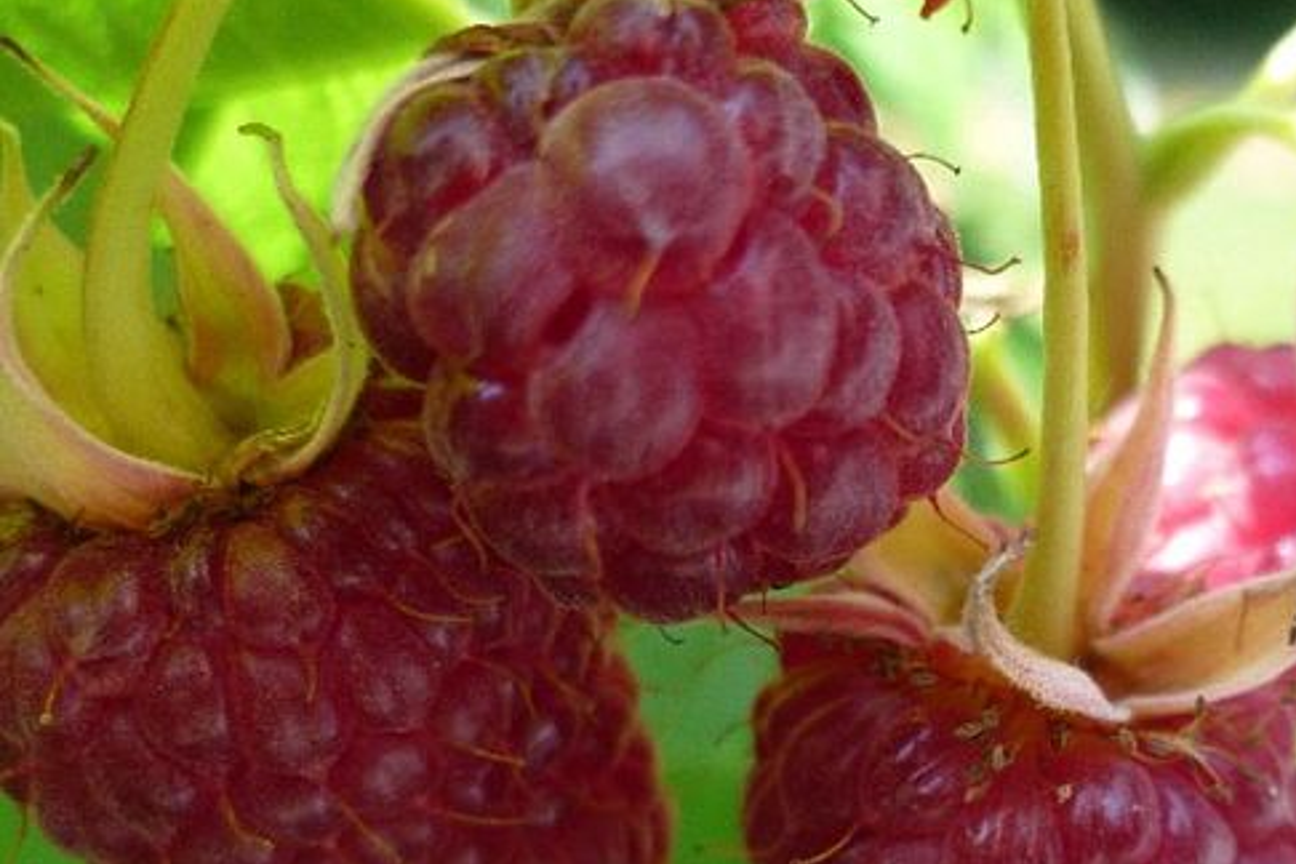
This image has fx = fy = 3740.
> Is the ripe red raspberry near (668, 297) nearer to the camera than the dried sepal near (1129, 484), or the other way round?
The ripe red raspberry.
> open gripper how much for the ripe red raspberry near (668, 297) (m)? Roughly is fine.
0.02 metres.
